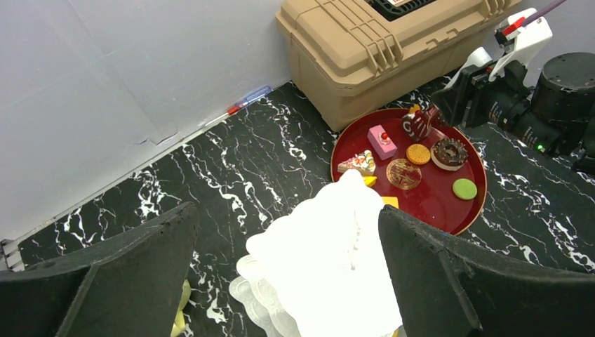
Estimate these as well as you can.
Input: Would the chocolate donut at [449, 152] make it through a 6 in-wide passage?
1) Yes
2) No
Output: 1
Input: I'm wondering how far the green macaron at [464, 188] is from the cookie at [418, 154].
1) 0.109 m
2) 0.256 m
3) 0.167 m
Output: 1
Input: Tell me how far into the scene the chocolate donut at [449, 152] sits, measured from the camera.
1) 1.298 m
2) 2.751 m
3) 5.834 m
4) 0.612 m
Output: 4
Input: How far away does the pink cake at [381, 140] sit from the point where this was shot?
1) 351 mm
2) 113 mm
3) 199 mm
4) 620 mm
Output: 4
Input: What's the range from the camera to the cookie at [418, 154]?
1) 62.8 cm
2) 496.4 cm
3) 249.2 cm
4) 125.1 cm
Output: 1
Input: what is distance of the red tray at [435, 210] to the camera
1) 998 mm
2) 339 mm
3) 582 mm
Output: 3
